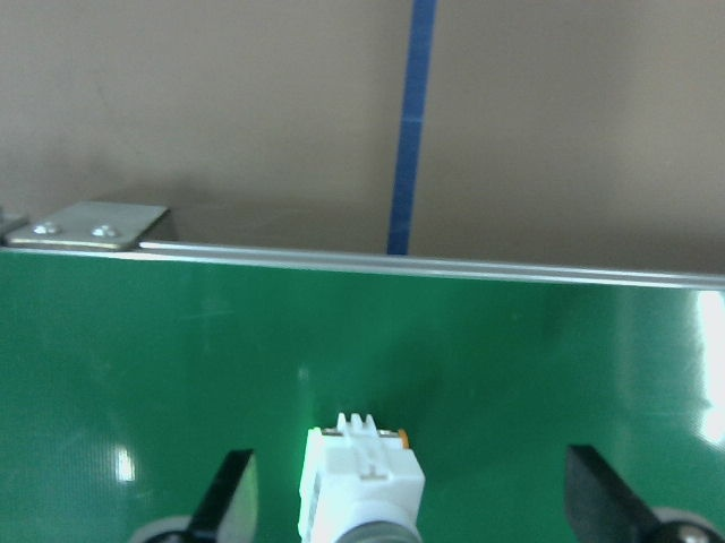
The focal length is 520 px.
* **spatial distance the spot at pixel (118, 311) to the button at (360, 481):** 9.1 centimeters.
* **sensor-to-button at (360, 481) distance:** 15.6 centimeters.
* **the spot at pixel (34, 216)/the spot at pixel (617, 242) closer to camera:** The spot at pixel (34, 216).
